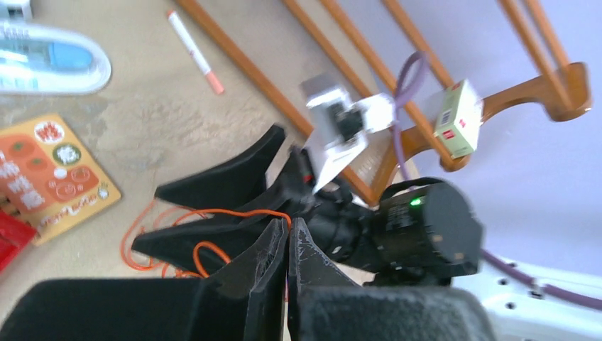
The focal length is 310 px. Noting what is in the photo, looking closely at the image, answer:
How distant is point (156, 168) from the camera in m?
0.350

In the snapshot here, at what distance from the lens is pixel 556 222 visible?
0.557 meters

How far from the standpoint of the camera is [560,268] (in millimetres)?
583

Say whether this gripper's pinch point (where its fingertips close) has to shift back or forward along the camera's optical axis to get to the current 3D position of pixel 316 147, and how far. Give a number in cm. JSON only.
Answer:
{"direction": "forward", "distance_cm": 7.6}

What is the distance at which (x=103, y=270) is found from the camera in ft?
0.981

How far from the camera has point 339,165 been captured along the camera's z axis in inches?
8.24

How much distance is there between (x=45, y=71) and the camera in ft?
0.998

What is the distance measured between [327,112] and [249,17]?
0.361 m

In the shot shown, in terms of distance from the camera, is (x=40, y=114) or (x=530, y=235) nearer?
(x=40, y=114)

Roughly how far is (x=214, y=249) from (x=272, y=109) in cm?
30.0

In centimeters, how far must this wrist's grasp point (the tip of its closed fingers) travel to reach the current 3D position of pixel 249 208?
6.3

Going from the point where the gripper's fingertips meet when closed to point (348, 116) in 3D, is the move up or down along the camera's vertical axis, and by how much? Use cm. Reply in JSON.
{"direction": "up", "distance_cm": 6.0}

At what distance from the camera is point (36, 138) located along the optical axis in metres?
0.283

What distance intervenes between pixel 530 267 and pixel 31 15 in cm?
52.4

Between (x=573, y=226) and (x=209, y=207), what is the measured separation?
63.3 centimetres

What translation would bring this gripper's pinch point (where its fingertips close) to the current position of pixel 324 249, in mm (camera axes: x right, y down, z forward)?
(22, 34, 90)

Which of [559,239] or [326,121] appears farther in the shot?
[559,239]

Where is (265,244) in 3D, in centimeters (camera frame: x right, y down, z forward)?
(-1.4, 2.4, 10.5)

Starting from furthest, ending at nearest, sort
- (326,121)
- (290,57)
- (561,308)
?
1. (290,57)
2. (561,308)
3. (326,121)

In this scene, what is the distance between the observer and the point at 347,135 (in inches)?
7.74

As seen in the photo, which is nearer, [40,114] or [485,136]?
[40,114]

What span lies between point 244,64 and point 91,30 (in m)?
0.179

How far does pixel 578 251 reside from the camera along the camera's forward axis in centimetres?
55.2

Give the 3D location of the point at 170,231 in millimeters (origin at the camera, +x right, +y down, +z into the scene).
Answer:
(-91, 40, 206)

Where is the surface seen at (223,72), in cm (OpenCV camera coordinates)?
(-11.6, -14.3, 43.1)

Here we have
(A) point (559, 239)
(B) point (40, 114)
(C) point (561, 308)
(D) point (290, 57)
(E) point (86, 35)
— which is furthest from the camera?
(A) point (559, 239)

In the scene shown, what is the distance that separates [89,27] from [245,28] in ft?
0.672
